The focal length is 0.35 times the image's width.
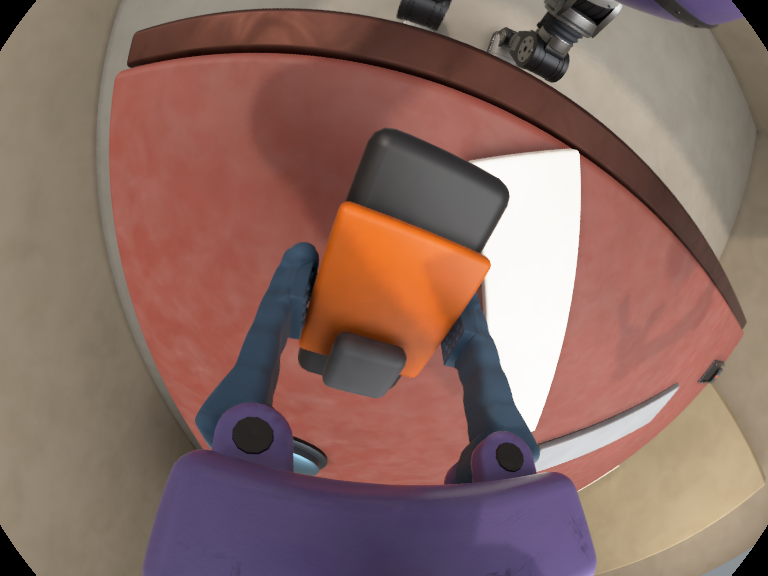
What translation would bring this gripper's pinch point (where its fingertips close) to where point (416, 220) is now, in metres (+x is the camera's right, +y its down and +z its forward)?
(0.014, -0.024, -0.039)

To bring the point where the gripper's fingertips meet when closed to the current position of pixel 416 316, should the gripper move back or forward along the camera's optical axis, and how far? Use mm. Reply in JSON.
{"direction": "back", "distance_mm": 26}

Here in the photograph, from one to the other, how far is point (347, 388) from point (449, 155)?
0.345 ft

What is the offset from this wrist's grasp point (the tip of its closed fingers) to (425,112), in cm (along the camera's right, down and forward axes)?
(3.4, -13.6, 4.4)

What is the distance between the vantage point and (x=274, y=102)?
17.0 cm

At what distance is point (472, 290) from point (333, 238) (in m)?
0.057

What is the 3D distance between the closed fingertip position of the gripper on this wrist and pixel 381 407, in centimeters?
30.1

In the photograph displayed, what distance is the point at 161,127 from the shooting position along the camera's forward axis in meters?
0.165

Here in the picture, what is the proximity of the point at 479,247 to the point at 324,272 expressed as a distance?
0.061m

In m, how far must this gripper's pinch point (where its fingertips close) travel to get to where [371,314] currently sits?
0.029

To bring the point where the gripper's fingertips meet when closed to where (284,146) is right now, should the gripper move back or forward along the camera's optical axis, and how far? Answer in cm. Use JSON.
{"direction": "forward", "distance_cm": 5.5}

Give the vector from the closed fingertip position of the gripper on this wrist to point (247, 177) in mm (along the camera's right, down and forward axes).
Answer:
(-117, -96, 67)

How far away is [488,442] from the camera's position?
61 mm

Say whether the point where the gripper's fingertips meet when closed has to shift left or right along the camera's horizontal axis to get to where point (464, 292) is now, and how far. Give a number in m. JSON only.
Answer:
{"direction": "right", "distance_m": 0.033}

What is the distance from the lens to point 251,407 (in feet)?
0.175

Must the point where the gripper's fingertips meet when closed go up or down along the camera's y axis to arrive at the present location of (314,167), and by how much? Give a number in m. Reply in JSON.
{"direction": "up", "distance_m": 0.098}

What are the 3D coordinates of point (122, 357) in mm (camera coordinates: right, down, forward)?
(-1994, 530, 1340)

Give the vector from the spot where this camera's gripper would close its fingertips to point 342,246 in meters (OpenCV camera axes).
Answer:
(-0.013, -0.014, -0.043)

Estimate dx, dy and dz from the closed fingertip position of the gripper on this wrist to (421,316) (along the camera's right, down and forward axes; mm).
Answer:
(17, 12, -26)

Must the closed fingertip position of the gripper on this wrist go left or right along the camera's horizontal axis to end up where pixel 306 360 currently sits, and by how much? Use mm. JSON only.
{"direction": "left", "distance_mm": 39}
